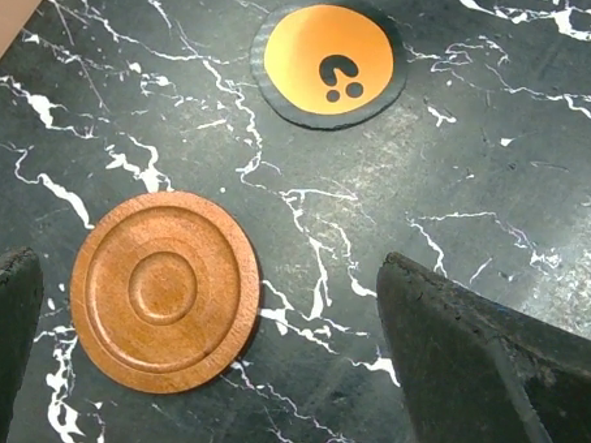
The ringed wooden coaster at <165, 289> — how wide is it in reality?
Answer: Close to 10.8 centimetres.
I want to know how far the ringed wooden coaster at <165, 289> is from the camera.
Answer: Roughly 31.1 centimetres from the viewpoint.
